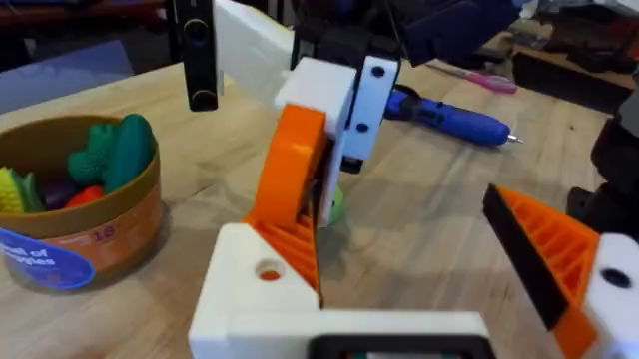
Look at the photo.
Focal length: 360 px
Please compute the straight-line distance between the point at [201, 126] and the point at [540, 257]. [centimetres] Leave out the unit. 48.9
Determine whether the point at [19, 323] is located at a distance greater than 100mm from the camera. Yes.
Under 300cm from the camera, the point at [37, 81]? Yes.
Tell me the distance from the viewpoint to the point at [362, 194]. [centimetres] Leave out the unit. 45.5
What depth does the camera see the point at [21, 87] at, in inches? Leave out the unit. 48.3
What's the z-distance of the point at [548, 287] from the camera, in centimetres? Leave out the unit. 12.0
